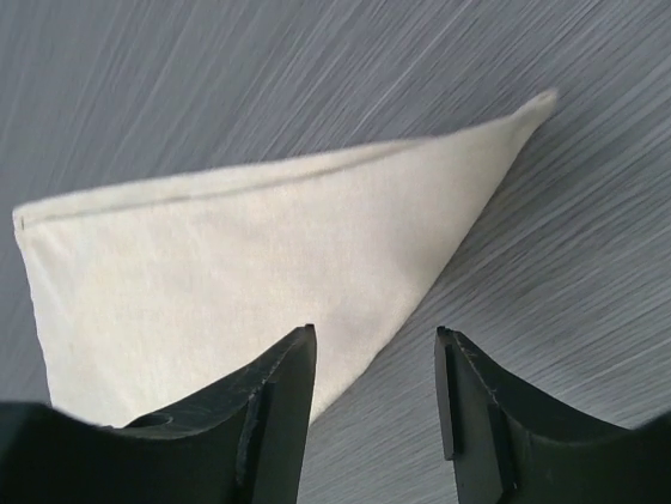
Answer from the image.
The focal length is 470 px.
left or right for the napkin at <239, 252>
Hmm, left.

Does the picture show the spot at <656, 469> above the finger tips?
No.

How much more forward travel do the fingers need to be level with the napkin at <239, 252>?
It's 11.7 cm.

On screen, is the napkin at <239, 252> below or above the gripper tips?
The napkin at <239, 252> appears above the gripper tips in the 2D image.

